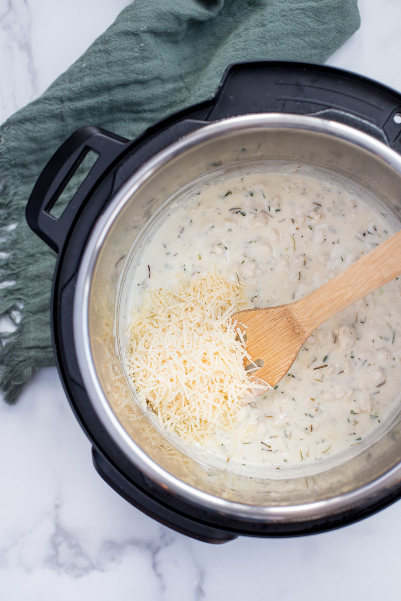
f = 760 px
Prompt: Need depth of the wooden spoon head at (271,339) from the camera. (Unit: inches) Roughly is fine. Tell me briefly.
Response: It's about 20in away.

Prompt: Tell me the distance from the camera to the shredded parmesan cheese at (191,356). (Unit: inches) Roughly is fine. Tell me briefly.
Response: Approximately 20in.

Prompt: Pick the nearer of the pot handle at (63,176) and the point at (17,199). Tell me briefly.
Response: Going with the pot handle at (63,176).

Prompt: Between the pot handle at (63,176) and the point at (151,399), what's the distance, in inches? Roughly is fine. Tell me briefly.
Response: Looks like 6in.

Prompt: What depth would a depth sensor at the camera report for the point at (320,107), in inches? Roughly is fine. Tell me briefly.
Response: Estimated at 18in.

